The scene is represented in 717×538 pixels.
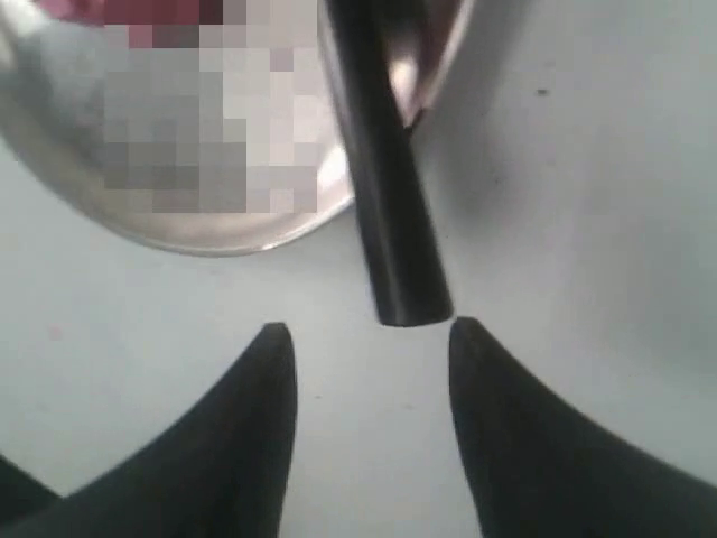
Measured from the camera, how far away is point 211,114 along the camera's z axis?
21.1 centimetres

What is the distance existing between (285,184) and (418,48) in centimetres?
6.8

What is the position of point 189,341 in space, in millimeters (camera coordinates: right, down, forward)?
(-77, 45, 255)

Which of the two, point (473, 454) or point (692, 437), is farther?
point (692, 437)

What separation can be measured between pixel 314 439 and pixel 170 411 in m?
0.084

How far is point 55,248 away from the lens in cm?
28.6

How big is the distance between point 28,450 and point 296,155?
30.0cm

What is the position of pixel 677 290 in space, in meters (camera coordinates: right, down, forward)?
(0.090, 0.013, 0.157)

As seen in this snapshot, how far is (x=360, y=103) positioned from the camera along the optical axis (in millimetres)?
152

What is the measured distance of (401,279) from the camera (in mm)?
150

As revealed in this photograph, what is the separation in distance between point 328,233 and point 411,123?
55 millimetres

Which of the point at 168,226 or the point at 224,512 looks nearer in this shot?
the point at 224,512

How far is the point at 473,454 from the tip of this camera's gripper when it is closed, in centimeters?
2.7

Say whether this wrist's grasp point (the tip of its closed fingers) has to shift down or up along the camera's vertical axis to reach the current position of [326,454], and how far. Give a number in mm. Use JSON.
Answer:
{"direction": "down", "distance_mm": 56}

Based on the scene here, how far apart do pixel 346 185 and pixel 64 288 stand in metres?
0.191

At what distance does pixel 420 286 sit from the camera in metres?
0.150

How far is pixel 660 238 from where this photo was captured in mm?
156

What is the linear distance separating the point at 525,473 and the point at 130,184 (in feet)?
0.682

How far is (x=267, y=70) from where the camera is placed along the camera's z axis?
0.639 feet

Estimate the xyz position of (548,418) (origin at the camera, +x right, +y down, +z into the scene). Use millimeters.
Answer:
(28, 25, 80)

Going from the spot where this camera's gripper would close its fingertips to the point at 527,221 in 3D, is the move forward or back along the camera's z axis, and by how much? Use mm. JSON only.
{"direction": "forward", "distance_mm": 51}

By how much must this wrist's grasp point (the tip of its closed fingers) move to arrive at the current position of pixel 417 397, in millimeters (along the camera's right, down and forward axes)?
(21, 23, 85)

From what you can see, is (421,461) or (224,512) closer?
(224,512)

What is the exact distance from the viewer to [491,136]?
0.558ft

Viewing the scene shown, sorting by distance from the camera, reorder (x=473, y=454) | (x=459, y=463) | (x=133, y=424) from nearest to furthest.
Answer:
(x=473, y=454)
(x=459, y=463)
(x=133, y=424)

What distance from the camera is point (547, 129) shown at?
16.3 cm

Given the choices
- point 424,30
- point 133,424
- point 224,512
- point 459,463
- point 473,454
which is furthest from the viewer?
point 133,424
